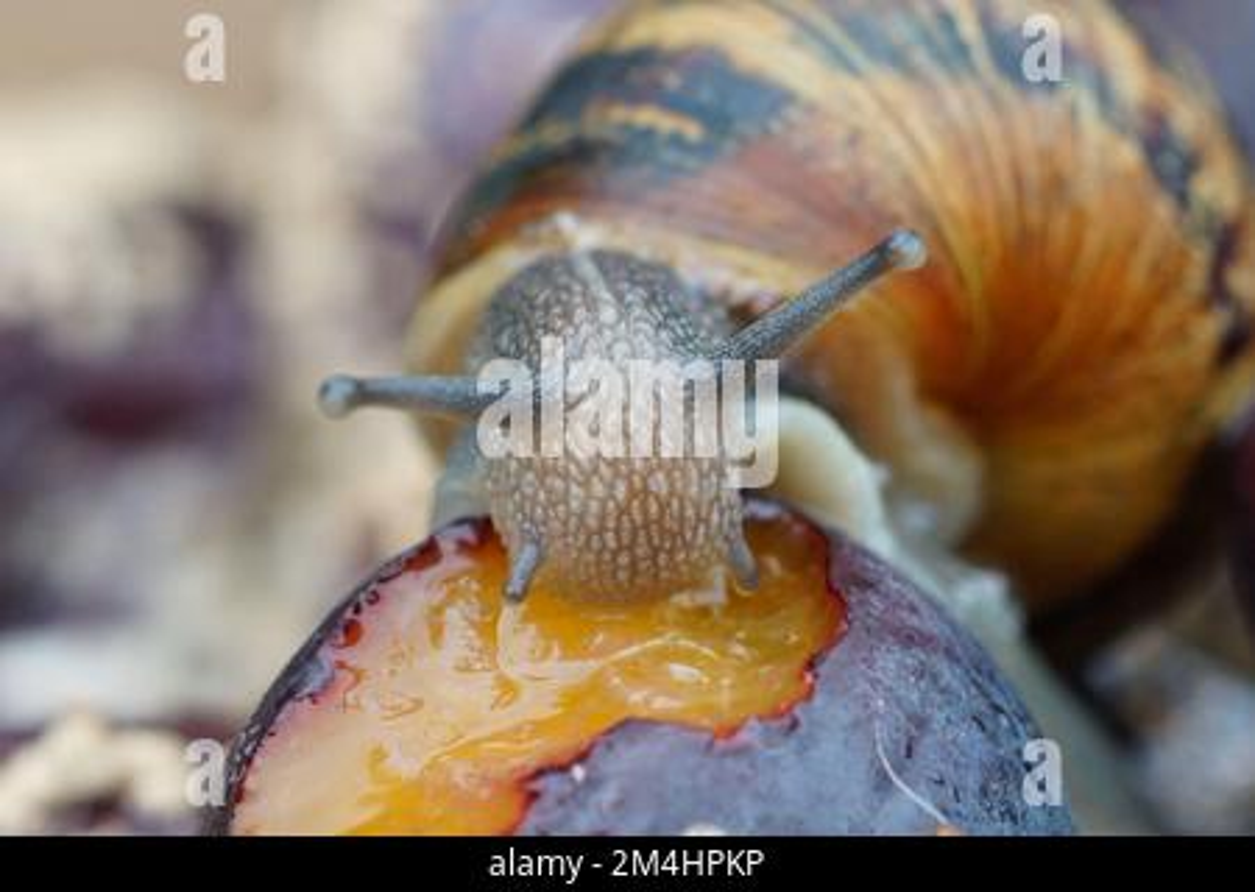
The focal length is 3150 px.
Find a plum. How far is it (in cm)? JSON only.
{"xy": [642, 709], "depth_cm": 11.6}
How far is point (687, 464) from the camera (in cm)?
12.3
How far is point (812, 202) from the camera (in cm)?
14.0
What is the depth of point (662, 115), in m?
0.142
